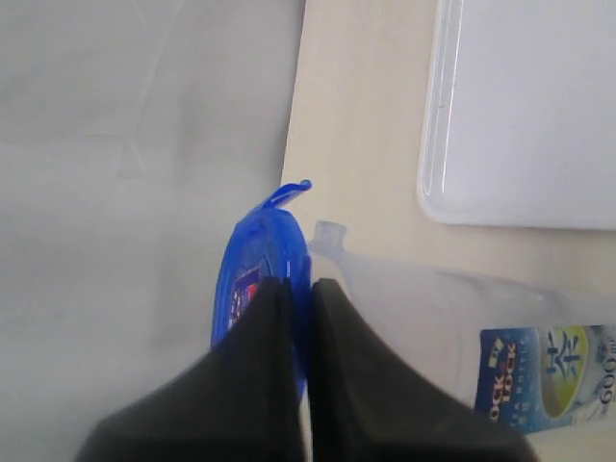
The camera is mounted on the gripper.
pixel (44, 439) range from camera ... 0.47 m
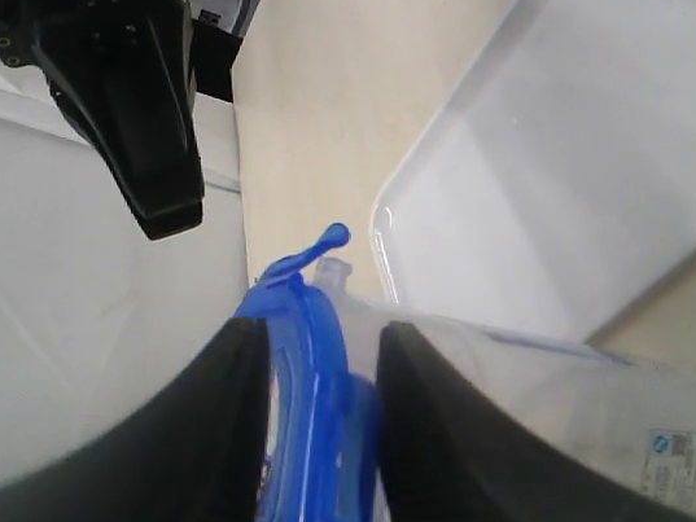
pixel (185, 152) range from camera ... 0.22 m
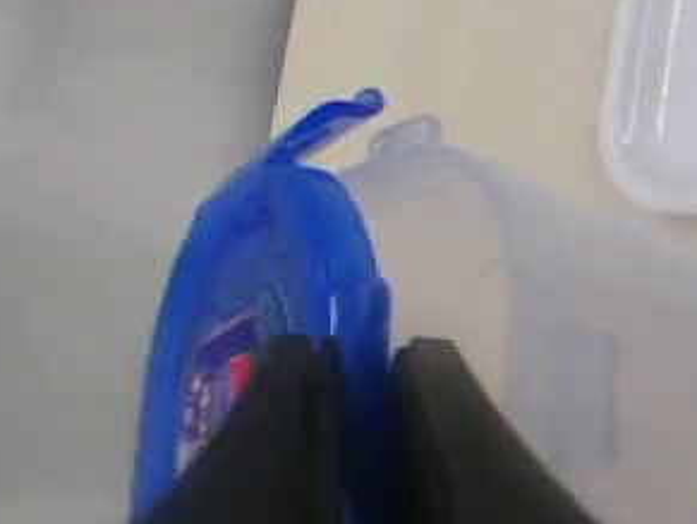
pixel (118, 338) range from camera ... 0.58 m
